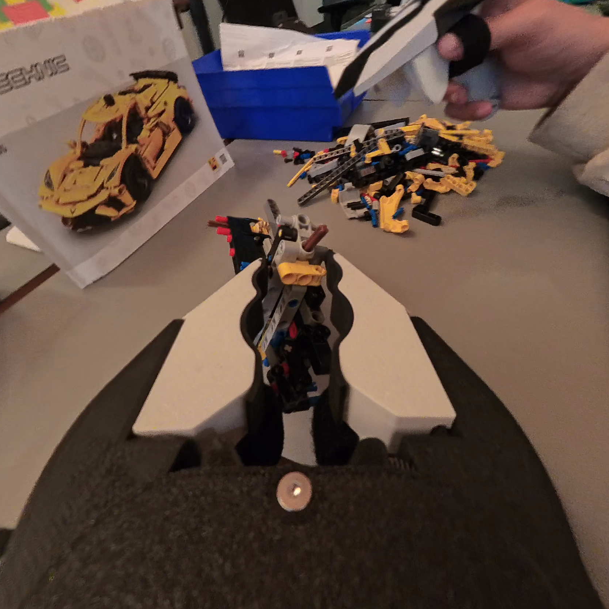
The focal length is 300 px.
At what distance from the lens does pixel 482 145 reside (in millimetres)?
348

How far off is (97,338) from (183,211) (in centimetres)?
19.1

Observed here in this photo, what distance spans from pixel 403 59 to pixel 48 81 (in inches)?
11.26

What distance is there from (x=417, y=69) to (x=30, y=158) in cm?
31.7

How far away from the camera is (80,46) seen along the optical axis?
24.5 cm

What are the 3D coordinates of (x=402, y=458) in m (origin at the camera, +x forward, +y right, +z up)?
(0.066, 0.021, -0.033)

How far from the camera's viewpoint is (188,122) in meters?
0.36

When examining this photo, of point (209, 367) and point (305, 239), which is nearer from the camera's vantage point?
point (209, 367)

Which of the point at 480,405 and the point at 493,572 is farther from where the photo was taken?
the point at 480,405

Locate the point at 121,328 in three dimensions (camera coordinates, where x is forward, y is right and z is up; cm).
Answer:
(26.4, -16.4, -2.1)

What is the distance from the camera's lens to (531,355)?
0.20 m

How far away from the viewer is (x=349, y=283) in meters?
0.11

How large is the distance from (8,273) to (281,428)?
0.38m

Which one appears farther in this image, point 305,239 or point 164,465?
point 305,239

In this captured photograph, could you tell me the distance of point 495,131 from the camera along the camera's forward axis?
0.40 meters

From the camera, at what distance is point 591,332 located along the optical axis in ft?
0.68

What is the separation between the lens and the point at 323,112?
410mm
